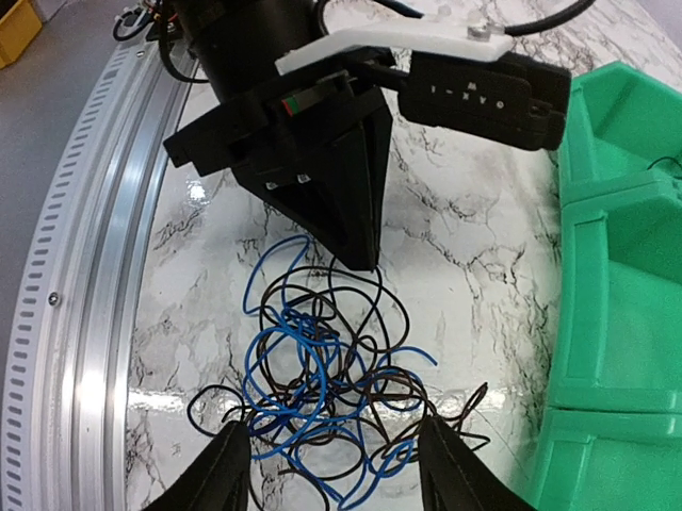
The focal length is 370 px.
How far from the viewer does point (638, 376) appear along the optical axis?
0.174 metres

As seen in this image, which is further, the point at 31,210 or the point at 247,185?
the point at 31,210

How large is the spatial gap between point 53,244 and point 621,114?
47.2 cm

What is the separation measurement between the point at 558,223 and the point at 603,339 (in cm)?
10.3

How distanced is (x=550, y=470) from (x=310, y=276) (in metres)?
0.169

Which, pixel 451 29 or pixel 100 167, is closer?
pixel 451 29

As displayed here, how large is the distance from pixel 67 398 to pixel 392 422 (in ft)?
0.690

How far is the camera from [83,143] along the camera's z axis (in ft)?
0.923

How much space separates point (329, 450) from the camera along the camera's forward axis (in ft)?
0.577

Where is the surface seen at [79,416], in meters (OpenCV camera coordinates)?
(-0.165, 0.107, 0.185)

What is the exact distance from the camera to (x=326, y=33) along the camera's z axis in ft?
0.424

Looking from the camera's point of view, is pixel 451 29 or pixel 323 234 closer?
pixel 451 29

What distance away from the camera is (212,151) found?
12.7cm

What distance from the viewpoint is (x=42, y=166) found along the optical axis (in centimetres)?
27.5

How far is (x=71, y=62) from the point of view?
13.78 inches

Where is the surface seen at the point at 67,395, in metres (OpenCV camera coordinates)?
(-0.178, 0.096, 0.190)

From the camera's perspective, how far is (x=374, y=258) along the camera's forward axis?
18.3cm

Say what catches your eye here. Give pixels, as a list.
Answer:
- cables [321,373]
